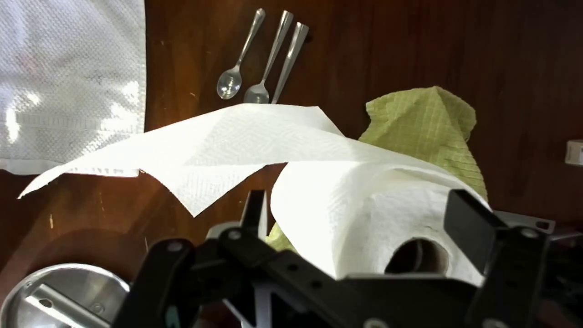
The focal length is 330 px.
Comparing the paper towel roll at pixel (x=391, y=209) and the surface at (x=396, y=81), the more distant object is the surface at (x=396, y=81).
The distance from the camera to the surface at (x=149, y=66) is 45.8 cm.
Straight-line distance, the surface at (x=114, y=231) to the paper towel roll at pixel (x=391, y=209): 41.8 cm.
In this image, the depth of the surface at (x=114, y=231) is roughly 47.9 cm.
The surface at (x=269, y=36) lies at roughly 47.6 cm from the camera.
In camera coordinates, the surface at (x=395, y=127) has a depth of 49.0 cm.
